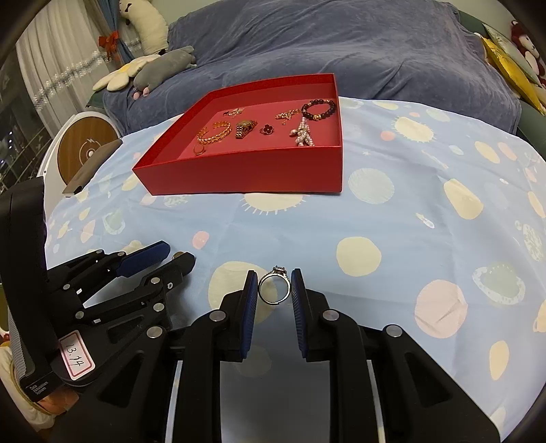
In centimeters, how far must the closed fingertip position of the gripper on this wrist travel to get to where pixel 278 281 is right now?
1.9

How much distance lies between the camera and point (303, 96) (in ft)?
1.05

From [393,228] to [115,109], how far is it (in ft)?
4.71

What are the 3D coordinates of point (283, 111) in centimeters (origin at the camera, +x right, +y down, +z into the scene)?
(1.7, -18.0, 31.0)

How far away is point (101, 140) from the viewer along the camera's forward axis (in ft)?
2.73

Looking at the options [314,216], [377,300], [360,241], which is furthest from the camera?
[314,216]

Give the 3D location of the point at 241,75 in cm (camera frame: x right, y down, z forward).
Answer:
(-12.6, -58.2, 68.2)

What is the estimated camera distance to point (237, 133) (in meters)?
0.28

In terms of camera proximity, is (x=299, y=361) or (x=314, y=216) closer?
(x=299, y=361)

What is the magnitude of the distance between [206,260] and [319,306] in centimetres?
11.4

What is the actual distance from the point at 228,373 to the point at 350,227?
0.14m

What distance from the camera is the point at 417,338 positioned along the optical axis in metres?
0.10

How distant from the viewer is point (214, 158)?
0.579 feet

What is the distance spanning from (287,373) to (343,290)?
68mm

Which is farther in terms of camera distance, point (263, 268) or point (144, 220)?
point (144, 220)

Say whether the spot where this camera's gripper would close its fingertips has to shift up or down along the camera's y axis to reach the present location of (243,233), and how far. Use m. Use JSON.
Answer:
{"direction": "up", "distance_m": 0.026}

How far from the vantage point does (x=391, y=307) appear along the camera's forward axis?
117 mm

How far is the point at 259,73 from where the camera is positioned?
660 mm

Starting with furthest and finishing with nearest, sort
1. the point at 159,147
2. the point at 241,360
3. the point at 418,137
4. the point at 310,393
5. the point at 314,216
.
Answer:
the point at 159,147 → the point at 418,137 → the point at 314,216 → the point at 310,393 → the point at 241,360

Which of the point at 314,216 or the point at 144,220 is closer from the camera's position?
the point at 314,216

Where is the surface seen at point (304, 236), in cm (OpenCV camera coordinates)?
(2.5, 1.2, 16.6)

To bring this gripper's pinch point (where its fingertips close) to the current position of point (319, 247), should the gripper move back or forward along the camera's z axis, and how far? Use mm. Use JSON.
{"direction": "forward", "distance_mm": 28}

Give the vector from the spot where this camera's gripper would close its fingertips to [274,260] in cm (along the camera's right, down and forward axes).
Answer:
(0.0, -0.6, 3.0)

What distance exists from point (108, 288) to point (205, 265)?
131mm

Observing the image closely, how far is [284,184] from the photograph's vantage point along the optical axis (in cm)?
18.7

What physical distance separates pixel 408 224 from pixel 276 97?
309 mm

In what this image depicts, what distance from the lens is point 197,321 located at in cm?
7.4
